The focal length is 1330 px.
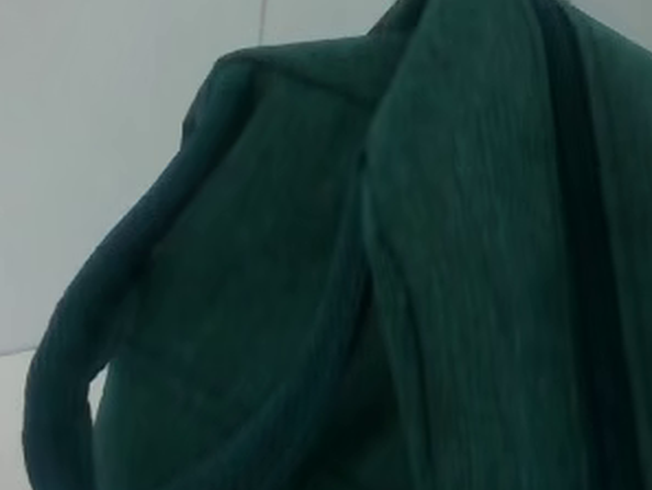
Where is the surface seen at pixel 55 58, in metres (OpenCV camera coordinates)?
(-0.125, -0.086, 0.648)

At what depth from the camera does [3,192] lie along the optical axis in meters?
0.639

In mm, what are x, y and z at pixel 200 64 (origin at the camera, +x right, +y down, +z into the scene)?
(-66, -96, 738)

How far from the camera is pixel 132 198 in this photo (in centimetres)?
71.6

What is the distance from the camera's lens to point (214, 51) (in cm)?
74.3

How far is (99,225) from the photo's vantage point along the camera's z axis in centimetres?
70.1

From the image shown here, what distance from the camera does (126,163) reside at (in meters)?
0.705

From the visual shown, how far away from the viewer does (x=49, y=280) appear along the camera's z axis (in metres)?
0.679

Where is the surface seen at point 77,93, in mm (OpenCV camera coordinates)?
(-118, -72, 666)

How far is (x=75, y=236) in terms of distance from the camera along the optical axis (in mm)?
688

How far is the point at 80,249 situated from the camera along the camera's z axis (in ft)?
2.269

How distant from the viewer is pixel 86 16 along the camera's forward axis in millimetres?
658
